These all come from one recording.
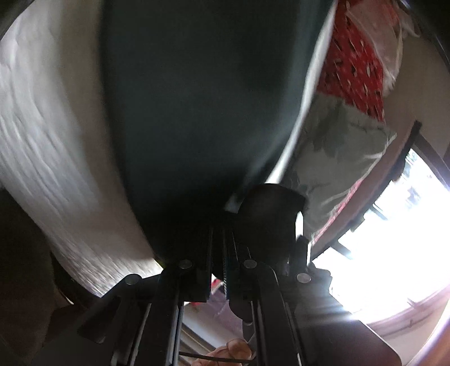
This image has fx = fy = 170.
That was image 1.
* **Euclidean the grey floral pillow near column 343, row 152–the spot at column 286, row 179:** 227 mm
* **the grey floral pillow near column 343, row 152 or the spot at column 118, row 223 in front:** the spot at column 118, row 223
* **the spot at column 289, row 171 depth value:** 548 mm
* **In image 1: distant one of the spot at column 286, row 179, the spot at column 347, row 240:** the spot at column 347, row 240
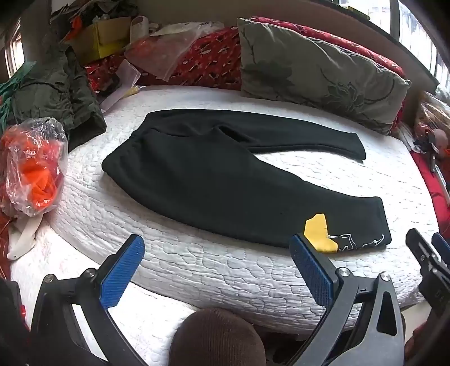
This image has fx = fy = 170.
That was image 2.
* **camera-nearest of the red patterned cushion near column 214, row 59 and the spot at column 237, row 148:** the spot at column 237, row 148
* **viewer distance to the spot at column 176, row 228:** 236 mm
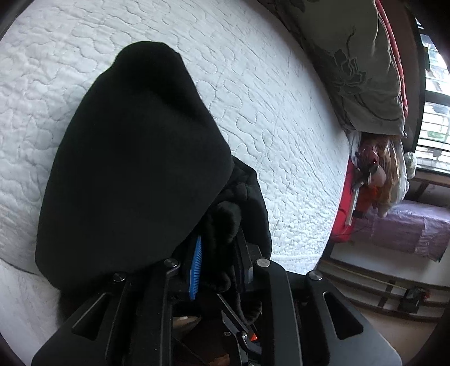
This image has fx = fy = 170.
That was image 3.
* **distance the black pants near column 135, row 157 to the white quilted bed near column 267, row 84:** 201 mm
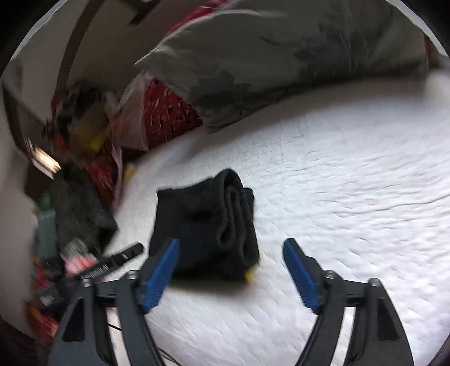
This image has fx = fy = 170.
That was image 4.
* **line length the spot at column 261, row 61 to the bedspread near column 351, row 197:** 279 mm
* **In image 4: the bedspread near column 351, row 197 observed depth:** 153 mm
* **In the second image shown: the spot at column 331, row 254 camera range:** 199 mm
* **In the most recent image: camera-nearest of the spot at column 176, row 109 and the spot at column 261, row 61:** the spot at column 261, row 61
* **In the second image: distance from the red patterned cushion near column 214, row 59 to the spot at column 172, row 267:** 652 mm
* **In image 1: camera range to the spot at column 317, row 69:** 276 mm
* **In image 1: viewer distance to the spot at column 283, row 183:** 583 mm
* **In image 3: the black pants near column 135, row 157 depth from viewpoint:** 87 mm
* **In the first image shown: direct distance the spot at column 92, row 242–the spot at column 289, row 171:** 569 mm
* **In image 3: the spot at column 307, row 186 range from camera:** 321 mm
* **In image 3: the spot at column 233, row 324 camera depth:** 93 mm
